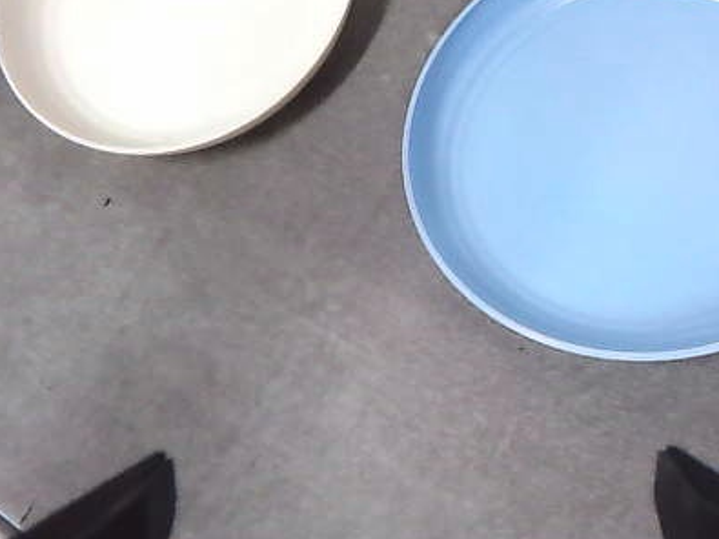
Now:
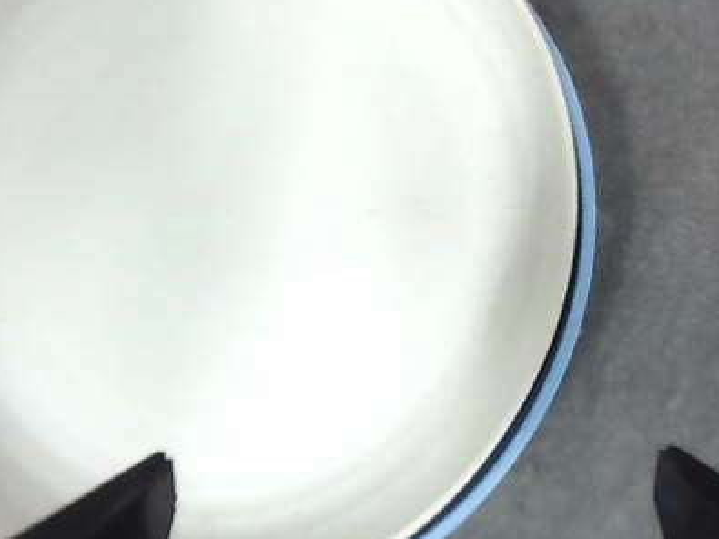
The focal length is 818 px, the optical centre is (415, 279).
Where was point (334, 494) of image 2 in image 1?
[648, 329]
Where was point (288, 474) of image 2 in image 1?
[617, 309]
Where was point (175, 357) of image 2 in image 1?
[557, 217]
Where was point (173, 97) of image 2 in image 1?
[607, 55]
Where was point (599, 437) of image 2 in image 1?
out of view
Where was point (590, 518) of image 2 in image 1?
out of view
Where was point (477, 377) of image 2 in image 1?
out of view
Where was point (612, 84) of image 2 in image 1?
out of view
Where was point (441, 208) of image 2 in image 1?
out of view
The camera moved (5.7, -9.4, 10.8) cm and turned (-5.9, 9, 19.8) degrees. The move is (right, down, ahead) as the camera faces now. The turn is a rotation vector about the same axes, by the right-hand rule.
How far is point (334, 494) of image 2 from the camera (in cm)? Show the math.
Match in image 1: (648, 329)
Lens distortion: small
With the camera's turn undone = (648, 329) rotated by (5.9, -9, -19.8) degrees = (506, 188)
Shift in y = 188 - 494 = -306 px
Pixels from centre = 188 - 279 = -91 px
Depth = (focal length * move down - pixels from centre * move ahead) / shift = (818 * (-9.4) - (-91) * 10.8) / (-306) = (-7689.2 - (-982.8)) / (-306) = -6706.4 / (-306) = 21.9 cm
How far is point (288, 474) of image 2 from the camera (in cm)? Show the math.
Match in image 1: (617, 309)
Lens distortion: small
With the camera's turn undone = (617, 309) rotated by (5.9, -9, -19.8) degrees = (472, 179)
Shift in y = 179 - 474 = -295 px
Pixels from centre = 179 - 279 = -100 px
Depth = (focal length * move down - pixels from centre * move ahead) / shift = (818 * (-9.4) - (-100) * 10.8) / (-295) = (-7689.2 - (-1080)) / (-295) = -6609.2 / (-295) = 22.4 cm
